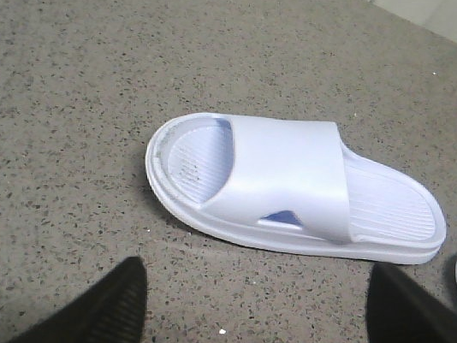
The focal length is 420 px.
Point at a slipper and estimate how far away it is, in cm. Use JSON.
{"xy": [279, 186], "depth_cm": 25.9}
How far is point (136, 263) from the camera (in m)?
0.112
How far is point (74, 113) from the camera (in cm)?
28.1
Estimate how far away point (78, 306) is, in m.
0.084
